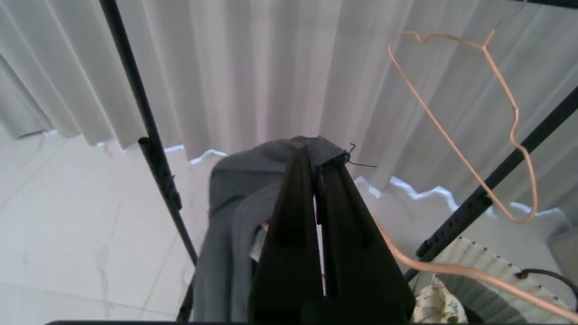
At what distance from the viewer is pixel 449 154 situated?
128.2 cm

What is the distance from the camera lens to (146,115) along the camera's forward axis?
0.586 metres

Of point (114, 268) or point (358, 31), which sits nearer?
point (358, 31)

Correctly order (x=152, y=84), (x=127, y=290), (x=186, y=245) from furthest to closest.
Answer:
(x=152, y=84)
(x=127, y=290)
(x=186, y=245)

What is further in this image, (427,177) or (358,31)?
(427,177)

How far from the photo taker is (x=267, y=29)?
3.337 ft

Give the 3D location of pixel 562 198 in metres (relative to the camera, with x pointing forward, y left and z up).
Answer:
(1.405, -1.328, -0.166)

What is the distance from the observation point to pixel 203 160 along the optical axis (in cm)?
153.9

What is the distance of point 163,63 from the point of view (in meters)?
1.152

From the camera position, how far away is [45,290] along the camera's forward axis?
1064 millimetres

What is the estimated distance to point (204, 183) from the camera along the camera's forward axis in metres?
1.441

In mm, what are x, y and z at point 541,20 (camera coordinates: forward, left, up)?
(855, -746, 422)

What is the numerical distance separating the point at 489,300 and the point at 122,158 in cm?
165.4

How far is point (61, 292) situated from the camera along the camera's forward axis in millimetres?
1065

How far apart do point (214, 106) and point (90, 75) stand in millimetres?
522

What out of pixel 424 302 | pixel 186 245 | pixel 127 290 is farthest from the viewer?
pixel 127 290

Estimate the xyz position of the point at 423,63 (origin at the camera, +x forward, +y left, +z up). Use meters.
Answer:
(1.008, -0.468, 0.346)

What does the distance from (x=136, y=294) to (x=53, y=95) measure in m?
1.004

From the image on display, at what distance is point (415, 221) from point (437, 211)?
0.140m

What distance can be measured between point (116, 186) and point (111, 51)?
2.011 feet

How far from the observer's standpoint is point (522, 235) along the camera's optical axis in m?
1.405

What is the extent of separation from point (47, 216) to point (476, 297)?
169.5cm
